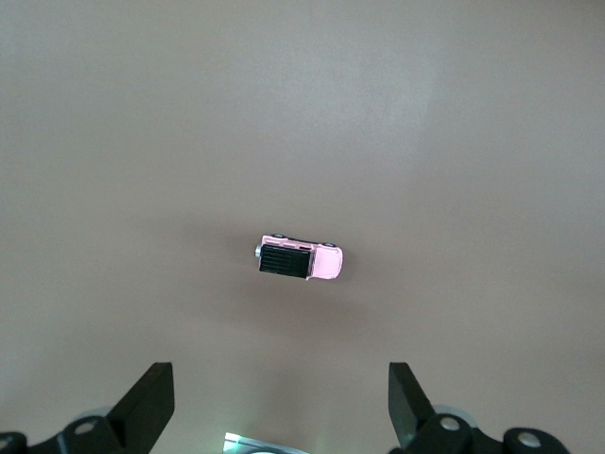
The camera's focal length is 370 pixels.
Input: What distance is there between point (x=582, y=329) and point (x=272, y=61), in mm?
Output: 641
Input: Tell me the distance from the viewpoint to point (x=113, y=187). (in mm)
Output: 572
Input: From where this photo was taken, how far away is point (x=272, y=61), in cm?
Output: 52.2
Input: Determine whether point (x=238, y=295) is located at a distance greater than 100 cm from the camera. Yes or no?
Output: no
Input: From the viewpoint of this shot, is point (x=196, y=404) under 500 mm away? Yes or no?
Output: no
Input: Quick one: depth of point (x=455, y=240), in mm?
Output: 565
